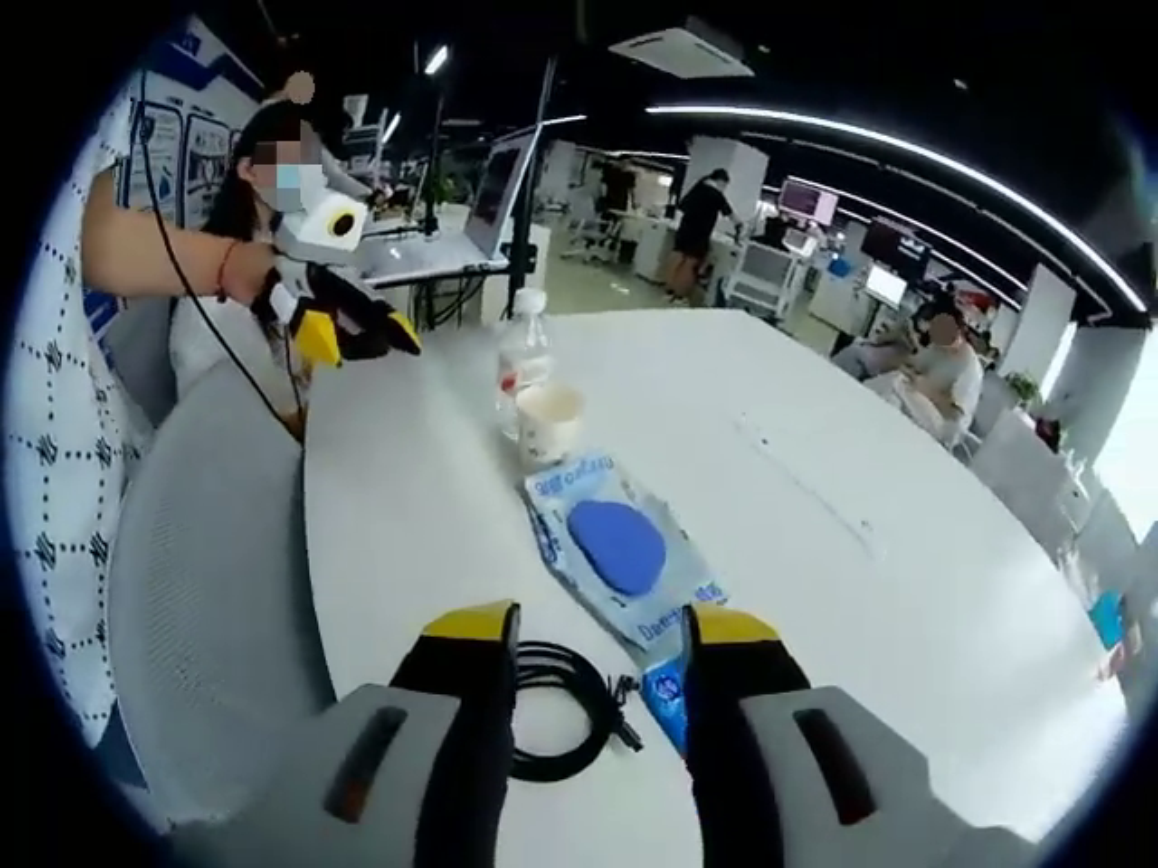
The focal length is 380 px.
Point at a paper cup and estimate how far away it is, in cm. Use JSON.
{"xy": [549, 407], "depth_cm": 37.8}
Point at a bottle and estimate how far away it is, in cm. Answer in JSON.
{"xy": [525, 348], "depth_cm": 38.3}
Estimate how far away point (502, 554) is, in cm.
32.9
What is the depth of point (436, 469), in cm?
39.7
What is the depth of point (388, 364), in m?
0.55
